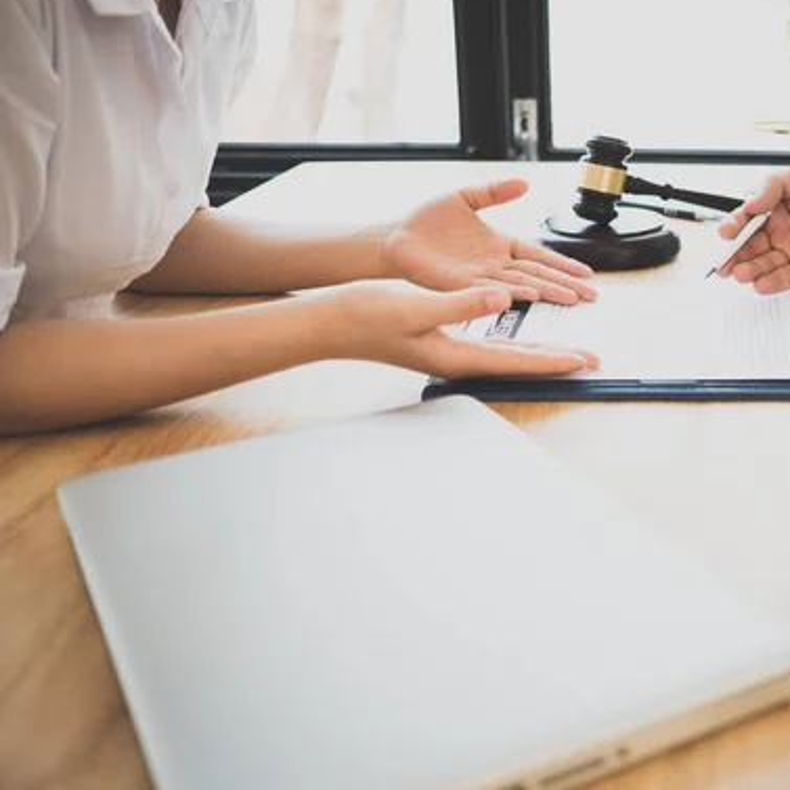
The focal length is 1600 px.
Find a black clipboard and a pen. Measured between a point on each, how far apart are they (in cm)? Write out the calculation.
Black clipboard: at (711, 388), depth: about 93.9 cm
Pen: at (675, 212), depth: about 135.0 cm
Gap across the image: about 14.4 cm
Depth gap = 135.0 - 93.9 = 41.1 cm
Total distance = sqrt(gap across the image^2 + depth gap^2) = sqrt(14.4^2 + 41.1^2) = 43.5 cm
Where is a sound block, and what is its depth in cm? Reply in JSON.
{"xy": [612, 239], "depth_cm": 118.3}
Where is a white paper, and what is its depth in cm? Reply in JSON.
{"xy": [717, 334], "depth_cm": 102.2}
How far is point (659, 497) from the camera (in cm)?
83.0
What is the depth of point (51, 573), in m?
0.781
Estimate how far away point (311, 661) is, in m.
0.695
